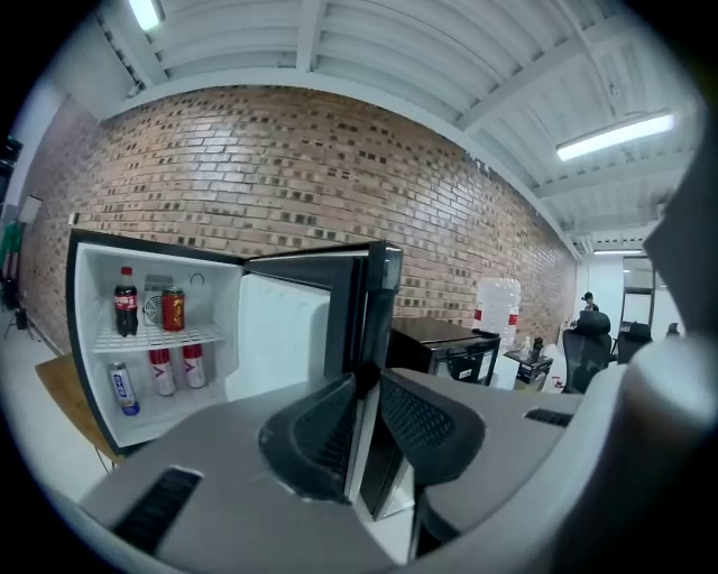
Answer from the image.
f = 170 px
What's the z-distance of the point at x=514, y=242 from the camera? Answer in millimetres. 1400
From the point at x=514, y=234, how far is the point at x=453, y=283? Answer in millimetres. 1106
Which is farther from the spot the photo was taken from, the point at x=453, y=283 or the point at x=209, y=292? point at x=453, y=283
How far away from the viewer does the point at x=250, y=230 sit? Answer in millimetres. 736
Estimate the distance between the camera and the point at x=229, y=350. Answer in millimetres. 398
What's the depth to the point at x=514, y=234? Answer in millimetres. 1401
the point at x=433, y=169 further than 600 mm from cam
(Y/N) Y
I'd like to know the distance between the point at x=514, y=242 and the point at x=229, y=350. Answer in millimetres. 2284
